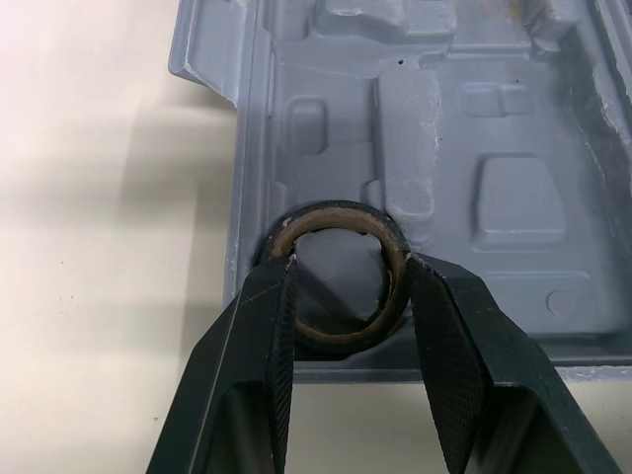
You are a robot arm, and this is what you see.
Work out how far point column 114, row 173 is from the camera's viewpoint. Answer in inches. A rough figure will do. 5 in.
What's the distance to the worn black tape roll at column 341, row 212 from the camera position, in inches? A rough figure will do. 4 in.
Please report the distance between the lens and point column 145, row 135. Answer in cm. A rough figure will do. 14 cm.
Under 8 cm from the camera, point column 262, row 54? No.
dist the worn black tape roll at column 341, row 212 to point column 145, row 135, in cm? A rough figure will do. 8 cm.
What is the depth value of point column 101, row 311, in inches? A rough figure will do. 5 in.
